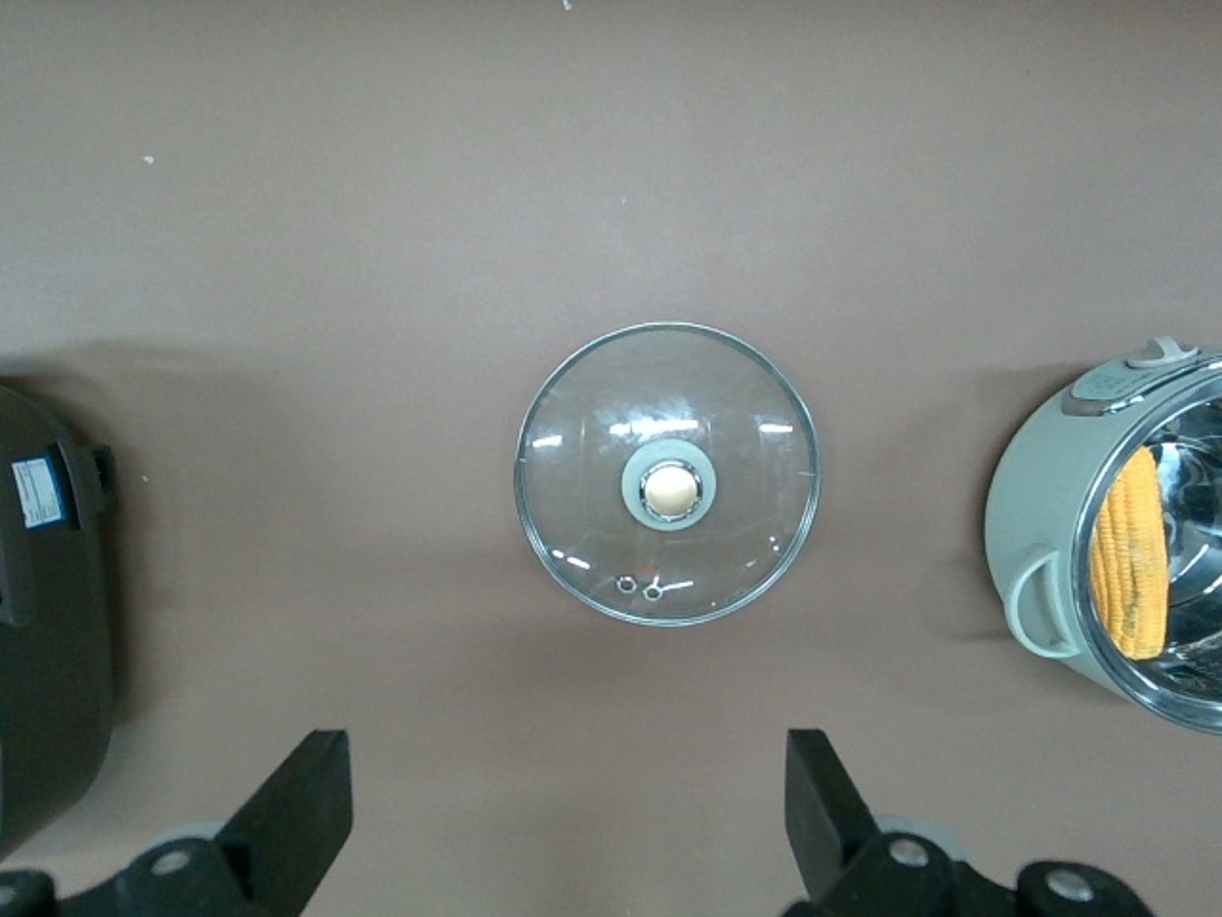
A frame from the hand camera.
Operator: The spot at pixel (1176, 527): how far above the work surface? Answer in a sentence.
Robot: The spot at pixel (1176, 527) is 4.3 centimetres above the work surface.
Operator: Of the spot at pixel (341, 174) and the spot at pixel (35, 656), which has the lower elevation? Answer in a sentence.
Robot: Of the spot at pixel (341, 174) and the spot at pixel (35, 656), the spot at pixel (341, 174) is lower.
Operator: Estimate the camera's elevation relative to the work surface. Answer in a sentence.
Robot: The lens's height over the work surface is 57.9 centimetres.
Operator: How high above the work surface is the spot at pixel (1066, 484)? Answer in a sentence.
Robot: Measured up from the work surface, the spot at pixel (1066, 484) is at 10.2 centimetres.
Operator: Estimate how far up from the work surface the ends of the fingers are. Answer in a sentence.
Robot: To bring its tips level with the work surface, the hand must descend 42.4 centimetres.
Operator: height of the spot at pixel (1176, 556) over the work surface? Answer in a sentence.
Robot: Measured up from the work surface, the spot at pixel (1176, 556) is at 4.4 centimetres.
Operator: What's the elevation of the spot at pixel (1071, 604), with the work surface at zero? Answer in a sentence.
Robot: Relative to the work surface, the height of the spot at pixel (1071, 604) is 12.1 centimetres.
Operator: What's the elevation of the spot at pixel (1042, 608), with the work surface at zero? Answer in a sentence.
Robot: Measured up from the work surface, the spot at pixel (1042, 608) is at 9.6 centimetres.
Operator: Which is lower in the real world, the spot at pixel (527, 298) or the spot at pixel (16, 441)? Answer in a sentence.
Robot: Of the spot at pixel (527, 298) and the spot at pixel (16, 441), the spot at pixel (527, 298) is lower.
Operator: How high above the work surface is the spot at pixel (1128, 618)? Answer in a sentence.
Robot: Relative to the work surface, the height of the spot at pixel (1128, 618) is 9.4 centimetres.
